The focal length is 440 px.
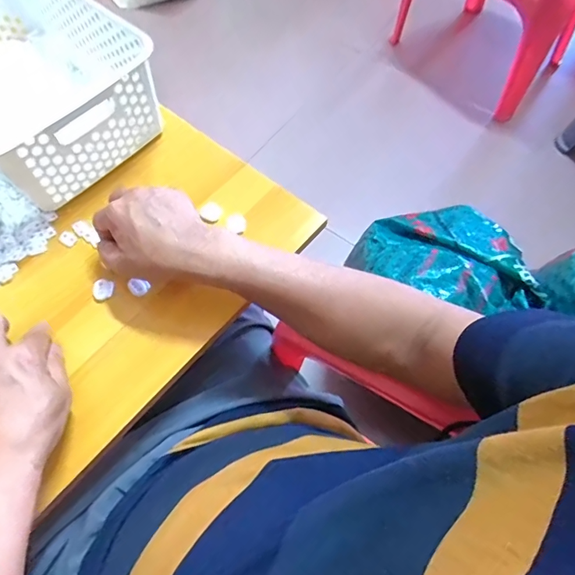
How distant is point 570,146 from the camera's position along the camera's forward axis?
109.1 cm

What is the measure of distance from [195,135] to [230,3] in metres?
1.37

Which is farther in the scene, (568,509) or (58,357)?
(58,357)

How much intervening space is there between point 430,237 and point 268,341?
0.39 m

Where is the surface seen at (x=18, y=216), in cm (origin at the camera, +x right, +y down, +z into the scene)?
(-29.9, -7.9, 49.3)

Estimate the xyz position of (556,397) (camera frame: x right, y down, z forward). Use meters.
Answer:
(0.141, 0.058, 0.232)

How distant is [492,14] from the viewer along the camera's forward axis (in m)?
1.32

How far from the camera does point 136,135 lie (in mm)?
506

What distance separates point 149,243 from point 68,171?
158mm

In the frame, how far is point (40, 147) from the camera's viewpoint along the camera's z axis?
42.1cm

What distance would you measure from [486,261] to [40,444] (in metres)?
0.66

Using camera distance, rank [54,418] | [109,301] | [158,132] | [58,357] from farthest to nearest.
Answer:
1. [158,132]
2. [109,301]
3. [58,357]
4. [54,418]

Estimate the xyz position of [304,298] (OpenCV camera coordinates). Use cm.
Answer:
(1.4, 0.9, 38.3)

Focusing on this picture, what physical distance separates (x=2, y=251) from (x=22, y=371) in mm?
192

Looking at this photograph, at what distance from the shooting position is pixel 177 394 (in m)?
0.47

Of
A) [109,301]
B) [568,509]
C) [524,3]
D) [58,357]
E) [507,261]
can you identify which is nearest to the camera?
[568,509]

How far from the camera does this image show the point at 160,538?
30.3 cm

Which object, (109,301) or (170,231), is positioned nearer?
(170,231)

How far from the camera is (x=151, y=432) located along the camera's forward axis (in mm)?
451

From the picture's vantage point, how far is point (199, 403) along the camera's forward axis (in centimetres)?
46.4

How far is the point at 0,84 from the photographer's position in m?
0.58

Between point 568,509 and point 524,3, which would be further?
point 524,3

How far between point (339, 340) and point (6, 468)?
0.878 ft
